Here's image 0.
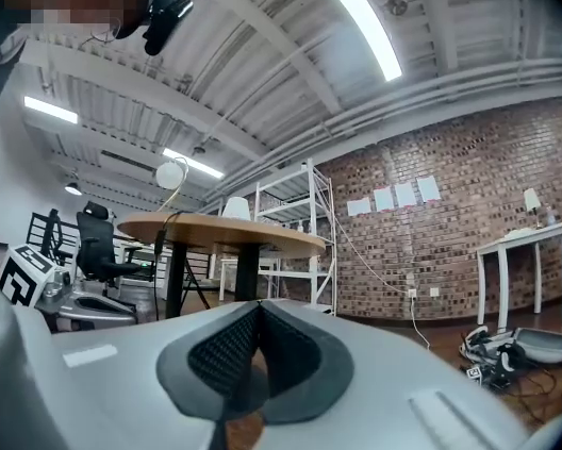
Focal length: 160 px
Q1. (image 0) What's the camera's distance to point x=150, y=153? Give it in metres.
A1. Estimated at 2.41 meters.

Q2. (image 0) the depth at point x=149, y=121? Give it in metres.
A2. Its depth is about 1.79 meters.

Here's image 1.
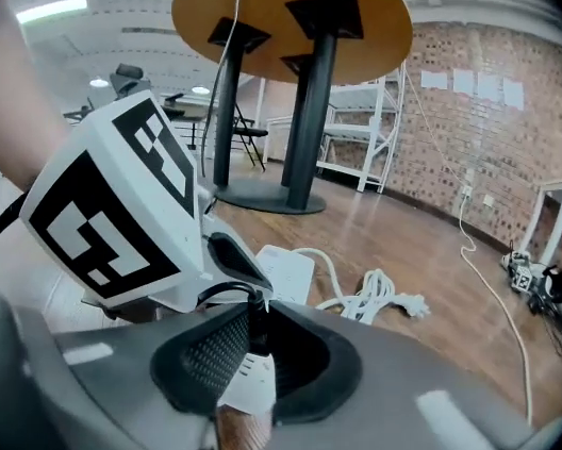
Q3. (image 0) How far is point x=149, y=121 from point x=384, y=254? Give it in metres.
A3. The distance is about 3.79 meters.

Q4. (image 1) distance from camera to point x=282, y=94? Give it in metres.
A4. That's 2.52 meters.

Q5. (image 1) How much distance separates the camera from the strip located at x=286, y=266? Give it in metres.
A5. 0.23 meters, roughly.

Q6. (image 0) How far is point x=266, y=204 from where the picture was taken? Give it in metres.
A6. Maybe 2.93 meters.

